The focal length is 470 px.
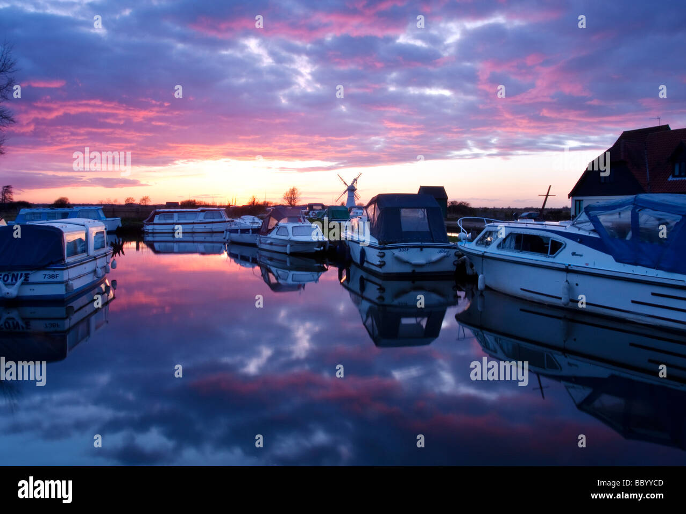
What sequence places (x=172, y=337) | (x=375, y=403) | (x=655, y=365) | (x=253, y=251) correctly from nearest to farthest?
(x=375, y=403), (x=655, y=365), (x=172, y=337), (x=253, y=251)

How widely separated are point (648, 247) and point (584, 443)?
7040 millimetres

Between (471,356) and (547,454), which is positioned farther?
(471,356)

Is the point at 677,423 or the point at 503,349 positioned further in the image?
the point at 503,349

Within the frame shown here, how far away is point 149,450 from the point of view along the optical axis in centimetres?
539

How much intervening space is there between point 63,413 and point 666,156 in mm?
37885

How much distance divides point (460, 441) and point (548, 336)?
5.54m

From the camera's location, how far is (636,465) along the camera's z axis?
522 cm

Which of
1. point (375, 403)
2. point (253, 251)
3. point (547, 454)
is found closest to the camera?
point (547, 454)

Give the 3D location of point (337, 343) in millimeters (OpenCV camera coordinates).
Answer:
(-113, 1818, 9789)

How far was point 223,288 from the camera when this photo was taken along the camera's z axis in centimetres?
1638

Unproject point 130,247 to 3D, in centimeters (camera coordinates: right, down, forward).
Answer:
(-1538, -72, 3376)

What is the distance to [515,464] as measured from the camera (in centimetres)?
517

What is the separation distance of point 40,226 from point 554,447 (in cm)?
1411

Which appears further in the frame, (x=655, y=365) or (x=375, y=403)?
(x=655, y=365)

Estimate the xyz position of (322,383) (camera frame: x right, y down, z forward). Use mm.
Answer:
(-339, 2036, 7545)

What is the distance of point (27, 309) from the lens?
12651 millimetres

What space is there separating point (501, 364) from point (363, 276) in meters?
10.8

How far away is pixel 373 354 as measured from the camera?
9066 millimetres

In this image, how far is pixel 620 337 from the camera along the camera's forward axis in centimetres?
1002

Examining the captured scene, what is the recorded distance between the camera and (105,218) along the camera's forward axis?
4036 cm

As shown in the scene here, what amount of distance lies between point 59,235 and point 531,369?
1292cm

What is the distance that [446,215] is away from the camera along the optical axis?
6113cm
